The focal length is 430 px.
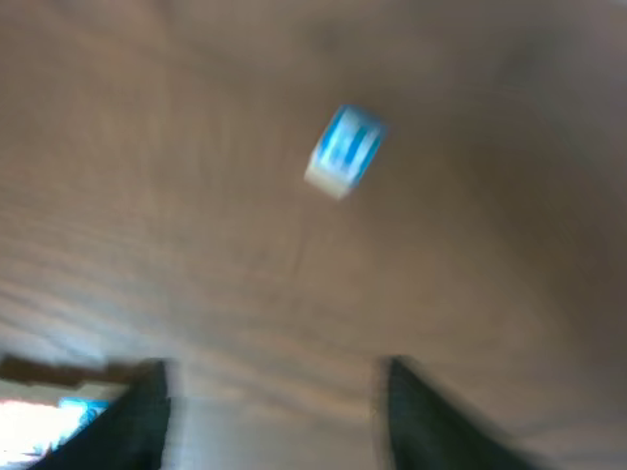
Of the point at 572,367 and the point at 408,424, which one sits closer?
the point at 408,424

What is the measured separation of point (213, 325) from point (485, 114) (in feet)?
0.757

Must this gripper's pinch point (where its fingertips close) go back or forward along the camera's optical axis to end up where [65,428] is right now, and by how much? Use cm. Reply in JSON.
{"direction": "forward", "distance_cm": 11.8}

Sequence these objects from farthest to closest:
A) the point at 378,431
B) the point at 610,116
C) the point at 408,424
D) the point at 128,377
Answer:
the point at 610,116 → the point at 378,431 → the point at 128,377 → the point at 408,424

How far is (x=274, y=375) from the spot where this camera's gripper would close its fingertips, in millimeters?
178

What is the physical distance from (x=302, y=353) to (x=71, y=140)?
19.9 centimetres

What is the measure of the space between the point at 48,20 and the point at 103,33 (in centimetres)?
3.6

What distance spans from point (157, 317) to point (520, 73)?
0.295m

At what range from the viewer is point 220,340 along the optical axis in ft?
0.852

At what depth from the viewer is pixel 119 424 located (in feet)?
0.232

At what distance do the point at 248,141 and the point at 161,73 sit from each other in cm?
7.2

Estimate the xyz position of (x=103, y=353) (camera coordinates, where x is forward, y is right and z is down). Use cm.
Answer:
(24.7, -12.8, 7.2)

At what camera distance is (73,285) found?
24.7 cm

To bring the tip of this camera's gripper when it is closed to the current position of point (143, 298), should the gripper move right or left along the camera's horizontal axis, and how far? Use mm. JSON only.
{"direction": "left", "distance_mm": 96}

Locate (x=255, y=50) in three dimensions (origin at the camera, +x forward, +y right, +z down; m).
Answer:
(0.278, -0.039, -0.123)

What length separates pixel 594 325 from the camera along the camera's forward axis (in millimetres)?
303

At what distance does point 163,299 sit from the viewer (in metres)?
0.256

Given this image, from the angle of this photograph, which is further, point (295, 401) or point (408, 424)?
point (295, 401)

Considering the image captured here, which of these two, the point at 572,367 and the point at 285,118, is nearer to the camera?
the point at 285,118

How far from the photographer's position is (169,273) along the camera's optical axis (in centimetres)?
25.7

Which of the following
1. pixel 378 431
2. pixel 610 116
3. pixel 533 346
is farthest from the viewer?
pixel 610 116

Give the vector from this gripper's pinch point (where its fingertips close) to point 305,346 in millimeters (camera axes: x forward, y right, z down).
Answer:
(174, 4, 36)

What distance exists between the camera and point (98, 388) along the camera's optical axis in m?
0.245

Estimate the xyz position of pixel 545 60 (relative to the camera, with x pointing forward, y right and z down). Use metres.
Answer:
(0.312, 0.162, -0.123)

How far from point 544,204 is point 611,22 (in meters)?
0.144

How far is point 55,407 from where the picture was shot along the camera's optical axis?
8.41 inches

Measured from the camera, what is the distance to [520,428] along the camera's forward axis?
288 millimetres
